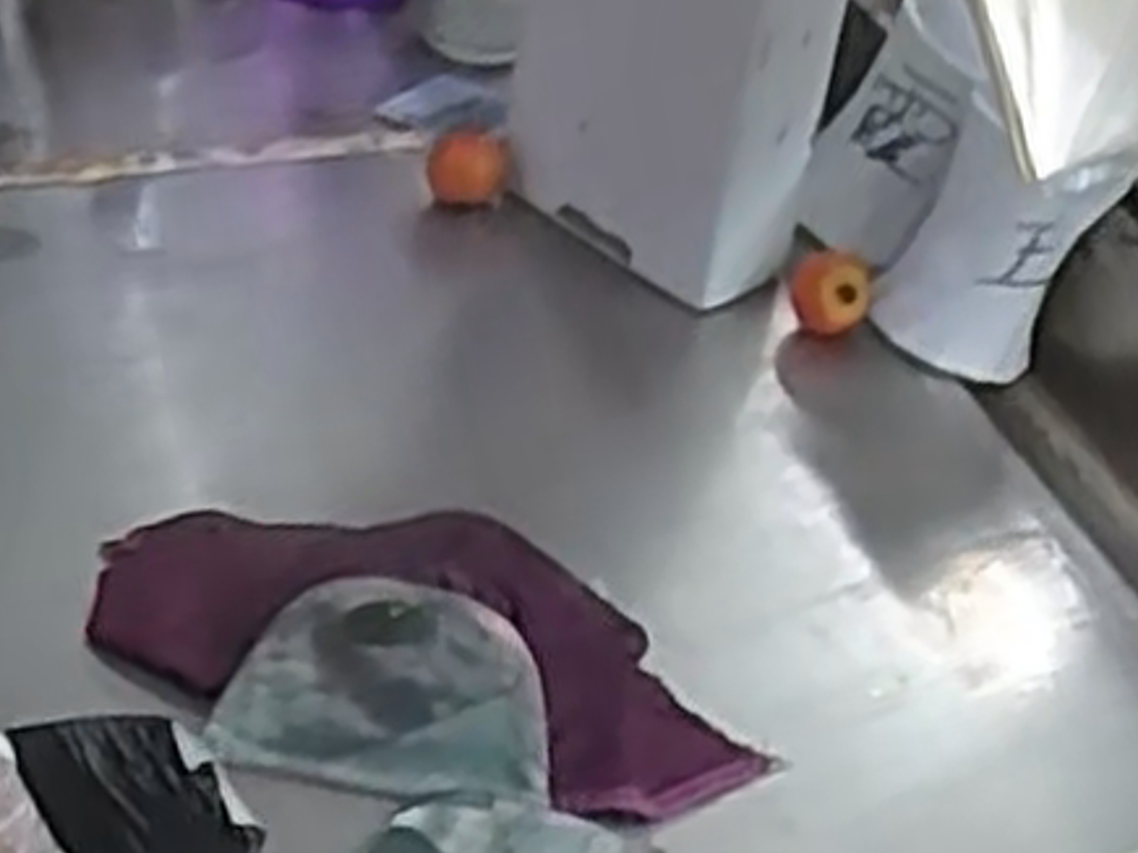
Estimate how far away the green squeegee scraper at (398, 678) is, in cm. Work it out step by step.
Endpoints: (209, 712), (550, 779)
True size ~ 8.9 cm
Size in the image = sqrt((550 - 209)**2 + (779 - 712)**2) = 348 px
Focal length ~ 1950 px
Distance from the camera = focal length * true size / size in the image = 1950 * 8.9 / 348 = 49.9 cm
